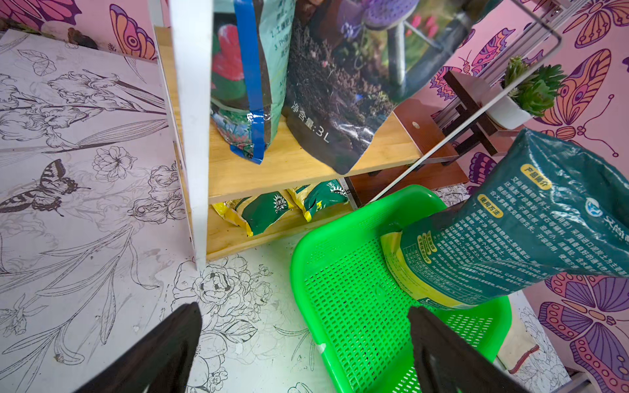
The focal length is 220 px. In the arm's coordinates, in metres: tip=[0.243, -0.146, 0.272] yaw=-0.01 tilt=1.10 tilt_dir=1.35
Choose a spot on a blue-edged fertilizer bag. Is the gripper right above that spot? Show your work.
Blue-edged fertilizer bag: pixel (252, 23)
Going straight down, the gripper lands at: (231, 341)
Error right in the image ≈ -0.046 m, after correcting for the viewing angle (in raw pixels, the point is right of the landing spot)
Error up in the image ≈ 0.117 m
Image right, in the arm's axes = (cos(yaw), sin(yaw)) = (cos(-0.01), sin(-0.01)) = (1.000, -0.010)
Image up, in the arm's axes = (-sin(yaw), cos(yaw)) = (0.010, 1.000)
Move = error right * image right + error up * image up = -0.046 * (1.000, -0.010) + 0.117 * (0.010, 1.000) = (-0.045, 0.117) m
New position = tip + move = (0.243, -0.146) + (-0.045, 0.117) = (0.198, -0.029) m
Distance to move = sqrt((-0.045)^2 + 0.117^2) = 0.125 m
Lined up (within 0.02 m)? 0.125 >= 0.02, so no
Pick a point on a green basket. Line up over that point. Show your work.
Green basket: pixel (352, 302)
Going straight down, the gripper lands at: (231, 341)
Error right in the image ≈ 0.193 m
Error up in the image ≈ 0.056 m
Image right, in the arm's axes = (cos(yaw), sin(yaw)) = (cos(-0.01), sin(-0.01)) = (1.000, -0.010)
Image up, in the arm's axes = (-sin(yaw), cos(yaw)) = (0.010, 1.000)
Move = error right * image right + error up * image up = 0.193 * (1.000, -0.010) + 0.056 * (0.010, 1.000) = (0.194, 0.054) m
New position = tip + move = (0.243, -0.146) + (0.194, 0.054) = (0.437, -0.092) m
Distance to move = sqrt(0.194^2 + 0.054^2) = 0.201 m
Lined up before the move (within 0.02 m)? 0.201 >= 0.02, so no
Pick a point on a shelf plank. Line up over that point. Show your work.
Shelf plank: pixel (289, 168)
Going straight down, the gripper lands at: (231, 341)
Error right in the image ≈ 0.007 m
Error up in the image ≈ 0.122 m
Image right, in the arm's axes = (cos(yaw), sin(yaw)) = (cos(-0.01), sin(-0.01)) = (1.000, -0.010)
Image up, in the arm's axes = (-sin(yaw), cos(yaw)) = (0.010, 1.000)
Move = error right * image right + error up * image up = 0.007 * (1.000, -0.010) + 0.122 * (0.010, 1.000) = (0.008, 0.122) m
New position = tip + move = (0.243, -0.146) + (0.008, 0.122) = (0.251, -0.024) m
Distance to move = sqrt(0.008^2 + 0.122^2) = 0.122 m
Lined up before the move (within 0.02 m)? 0.122 >= 0.02, so no
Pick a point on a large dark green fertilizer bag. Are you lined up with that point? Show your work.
Large dark green fertilizer bag: pixel (542, 223)
Going straight down, the gripper lands at: (231, 341)
Error right in the image ≈ 0.271 m
Error up in the image ≈ 0.092 m
Image right, in the arm's axes = (cos(yaw), sin(yaw)) = (cos(-0.01), sin(-0.01)) = (1.000, -0.010)
Image up, in the arm's axes = (-sin(yaw), cos(yaw)) = (0.010, 1.000)
Move = error right * image right + error up * image up = 0.271 * (1.000, -0.010) + 0.092 * (0.010, 1.000) = (0.272, 0.089) m
New position = tip + move = (0.243, -0.146) + (0.272, 0.089) = (0.515, -0.057) m
Distance to move = sqrt(0.272^2 + 0.089^2) = 0.286 m
Lined up (within 0.02 m)? 0.286 >= 0.02, so no
